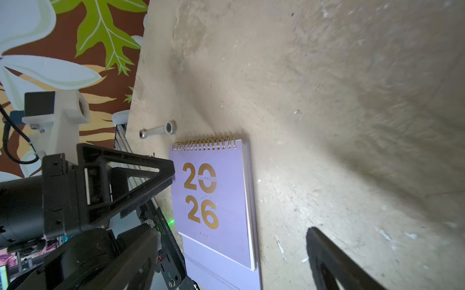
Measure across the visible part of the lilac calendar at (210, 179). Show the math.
Physical span ≈ 14.0 cm
Opposite edges: (207, 139), (216, 252)
Span in pixels = √((216 − 207)² + (252 − 139)²) = 113 px
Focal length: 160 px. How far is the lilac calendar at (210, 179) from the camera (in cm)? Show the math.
Distance = focal length × physical span ÷ span in pixels = 160 × 14.0 ÷ 113 = 19.8 cm
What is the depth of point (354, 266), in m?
0.07
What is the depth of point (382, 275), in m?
0.12
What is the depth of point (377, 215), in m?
0.12
